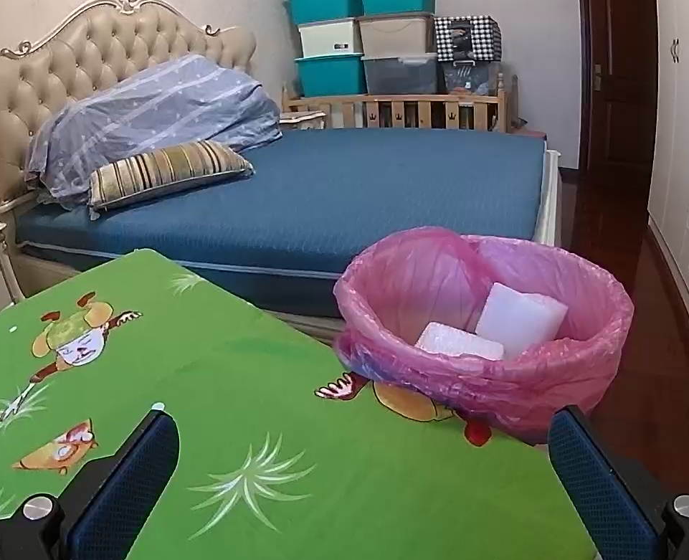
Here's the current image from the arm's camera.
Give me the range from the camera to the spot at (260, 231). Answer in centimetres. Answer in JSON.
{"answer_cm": 96}
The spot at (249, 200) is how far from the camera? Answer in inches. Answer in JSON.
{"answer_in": 47}
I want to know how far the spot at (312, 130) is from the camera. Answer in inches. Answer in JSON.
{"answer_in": 94}
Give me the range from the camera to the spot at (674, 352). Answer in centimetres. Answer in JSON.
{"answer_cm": 131}
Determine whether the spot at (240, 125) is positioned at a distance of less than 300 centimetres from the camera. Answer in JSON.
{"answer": true}
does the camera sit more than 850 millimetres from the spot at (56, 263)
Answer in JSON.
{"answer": true}
